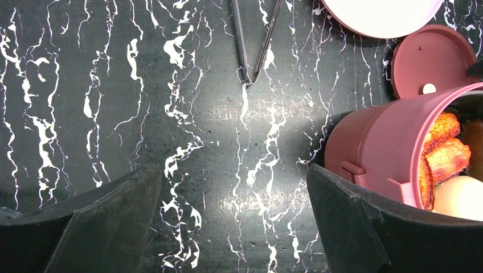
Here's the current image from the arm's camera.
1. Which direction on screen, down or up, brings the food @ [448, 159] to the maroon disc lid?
up
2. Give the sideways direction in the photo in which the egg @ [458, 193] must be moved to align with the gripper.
left
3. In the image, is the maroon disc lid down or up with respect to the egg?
up
